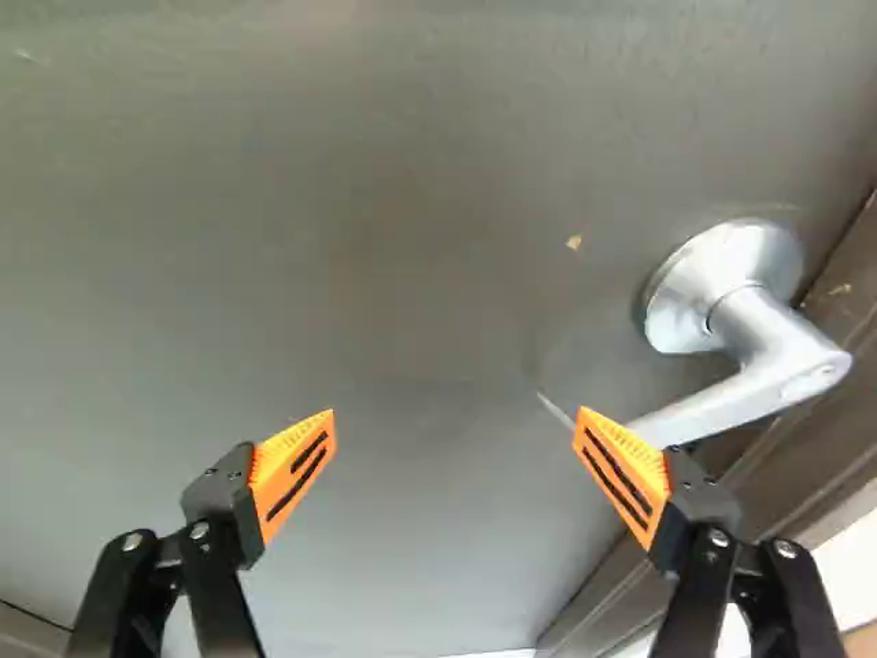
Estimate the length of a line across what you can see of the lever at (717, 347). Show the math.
Real span ≈ 9.0 cm
Edges: (674, 253), (752, 421)
Span in pixels = √((752 − 674)² + (421 − 253)²) = 185 px
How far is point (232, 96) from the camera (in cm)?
12.4
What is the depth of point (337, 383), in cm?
21.9
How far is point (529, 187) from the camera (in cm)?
15.2
